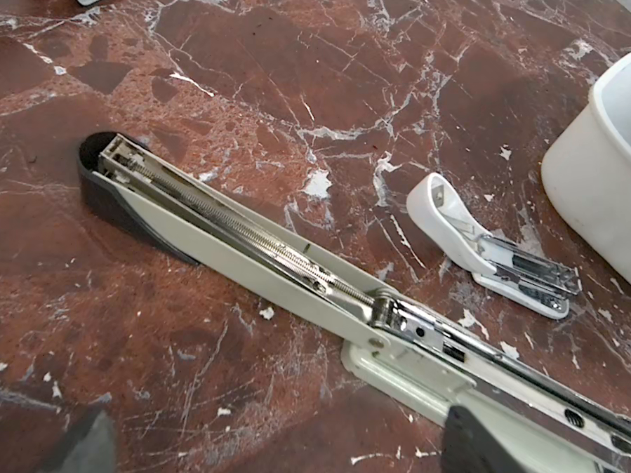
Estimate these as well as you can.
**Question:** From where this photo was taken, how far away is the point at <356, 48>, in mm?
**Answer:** Approximately 339 millimeters.

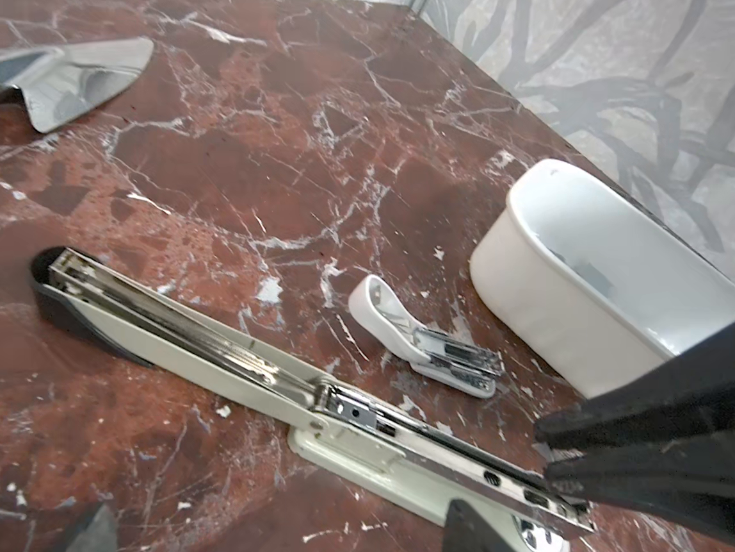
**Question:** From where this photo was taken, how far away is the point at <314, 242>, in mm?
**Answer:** Approximately 298 millimeters.

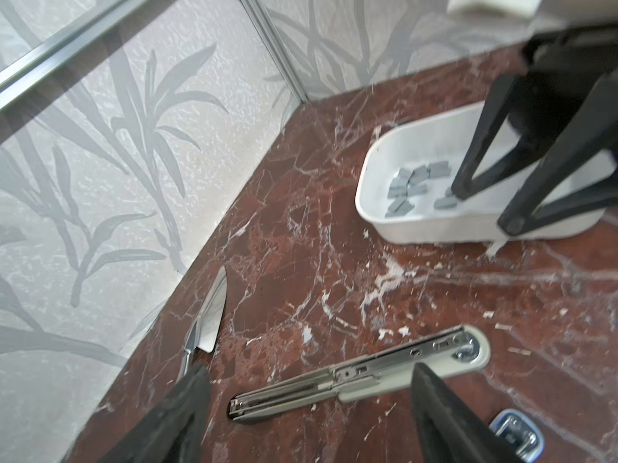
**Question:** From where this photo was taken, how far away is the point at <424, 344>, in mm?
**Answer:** Approximately 244 millimeters.

